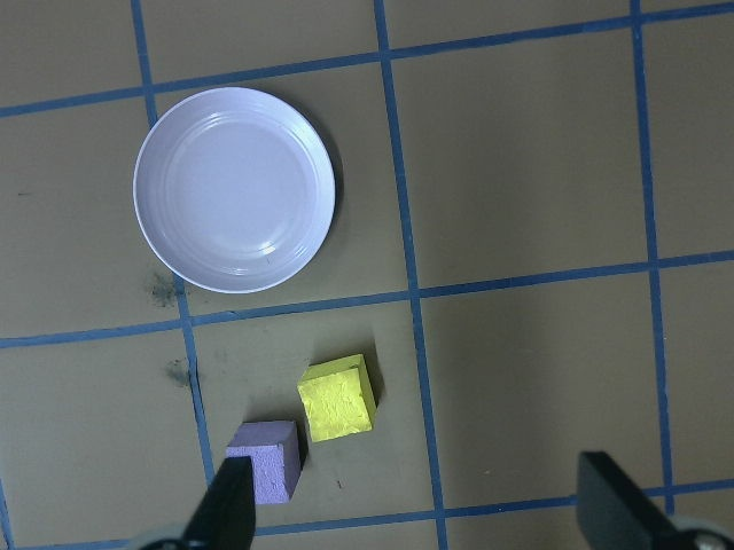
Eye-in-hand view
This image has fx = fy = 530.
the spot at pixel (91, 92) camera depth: 21.2 inches
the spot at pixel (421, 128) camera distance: 20.8 inches
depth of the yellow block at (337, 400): 19.7 inches
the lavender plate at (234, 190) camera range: 21.2 inches
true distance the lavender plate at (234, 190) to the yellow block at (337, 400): 9.2 inches
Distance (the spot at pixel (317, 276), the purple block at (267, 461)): 7.3 inches
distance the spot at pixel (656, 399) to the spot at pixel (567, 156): 10.5 inches
